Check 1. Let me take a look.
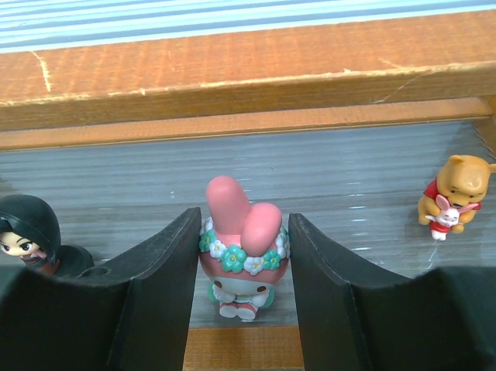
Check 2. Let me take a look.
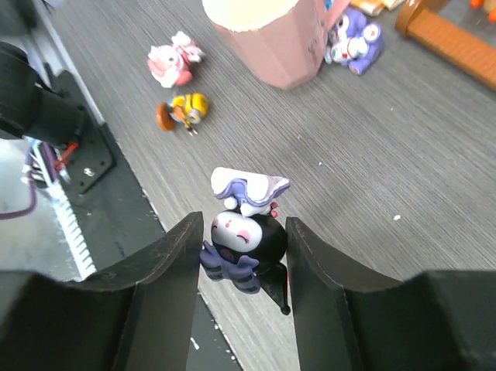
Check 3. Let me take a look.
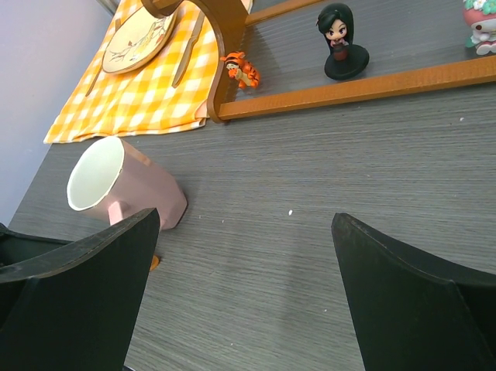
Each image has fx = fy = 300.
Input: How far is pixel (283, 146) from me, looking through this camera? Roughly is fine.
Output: About 34 cm.
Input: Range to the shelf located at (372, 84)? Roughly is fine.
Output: About 29 cm.
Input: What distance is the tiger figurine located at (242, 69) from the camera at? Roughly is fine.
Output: About 36 cm.
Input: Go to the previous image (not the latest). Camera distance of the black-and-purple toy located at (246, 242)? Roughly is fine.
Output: About 13 cm.
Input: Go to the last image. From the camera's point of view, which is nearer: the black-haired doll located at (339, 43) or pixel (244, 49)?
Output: The black-haired doll located at (339, 43).
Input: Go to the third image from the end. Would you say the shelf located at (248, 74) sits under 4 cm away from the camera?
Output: Nope.
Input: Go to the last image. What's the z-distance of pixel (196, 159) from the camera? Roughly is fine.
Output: About 40 cm.
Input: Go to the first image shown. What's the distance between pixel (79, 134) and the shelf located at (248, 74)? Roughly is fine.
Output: About 25 cm.
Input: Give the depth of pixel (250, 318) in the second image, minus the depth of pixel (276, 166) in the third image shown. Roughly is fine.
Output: -6 cm.
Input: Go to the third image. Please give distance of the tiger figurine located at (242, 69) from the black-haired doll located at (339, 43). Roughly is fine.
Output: About 11 cm.
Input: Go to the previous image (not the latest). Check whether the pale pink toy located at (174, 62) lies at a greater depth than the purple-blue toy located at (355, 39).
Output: Yep.
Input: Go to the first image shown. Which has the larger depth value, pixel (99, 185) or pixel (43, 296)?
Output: Pixel (99, 185).
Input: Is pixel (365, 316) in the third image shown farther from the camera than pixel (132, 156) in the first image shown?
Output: Nope.
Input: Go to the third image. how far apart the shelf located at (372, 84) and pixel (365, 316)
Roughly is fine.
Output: About 25 cm.
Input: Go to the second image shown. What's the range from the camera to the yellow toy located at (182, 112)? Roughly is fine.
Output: About 32 cm.
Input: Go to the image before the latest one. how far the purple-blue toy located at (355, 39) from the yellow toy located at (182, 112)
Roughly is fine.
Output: About 18 cm.
